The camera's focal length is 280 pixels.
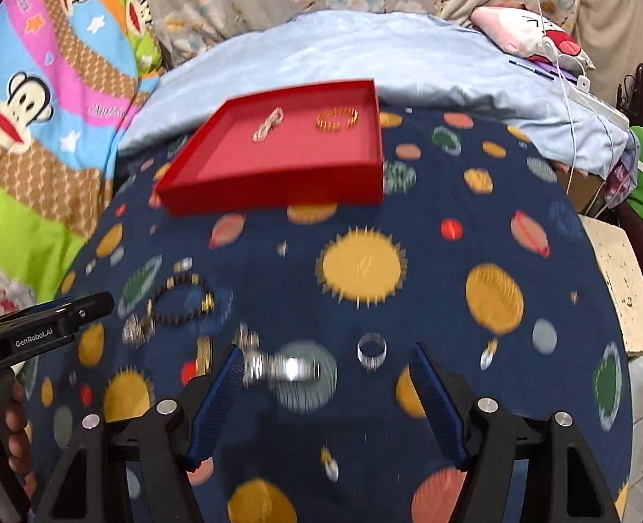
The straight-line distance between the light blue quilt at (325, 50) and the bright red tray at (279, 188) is 55.8 cm.
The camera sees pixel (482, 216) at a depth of 23.8 cm.
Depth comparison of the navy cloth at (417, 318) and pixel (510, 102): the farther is pixel (510, 102).
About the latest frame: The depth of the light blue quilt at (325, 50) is 57.1 cm.
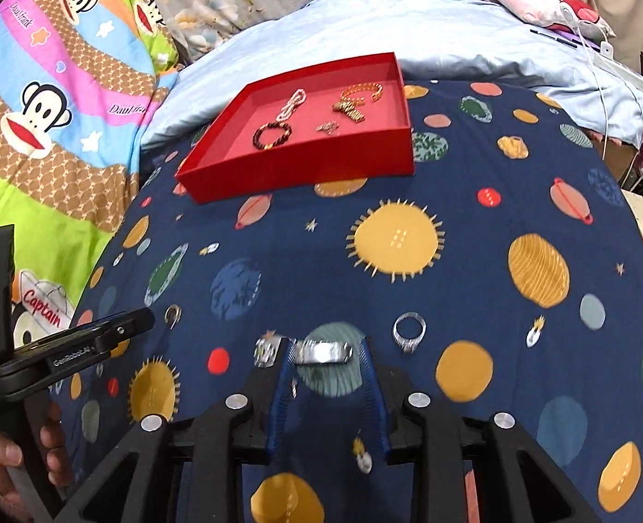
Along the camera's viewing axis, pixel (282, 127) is 35.1 cm out.
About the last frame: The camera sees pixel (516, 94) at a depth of 28.3 cm.
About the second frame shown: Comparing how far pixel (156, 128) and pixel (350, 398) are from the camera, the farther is pixel (156, 128).
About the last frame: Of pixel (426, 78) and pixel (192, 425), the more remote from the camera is pixel (426, 78).
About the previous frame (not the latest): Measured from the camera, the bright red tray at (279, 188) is 25.8 cm away.
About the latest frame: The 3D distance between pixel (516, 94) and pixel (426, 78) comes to 14.0 cm.
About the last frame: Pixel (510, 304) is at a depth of 15.1 cm.
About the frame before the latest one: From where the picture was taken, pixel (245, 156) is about 35.9 cm away.
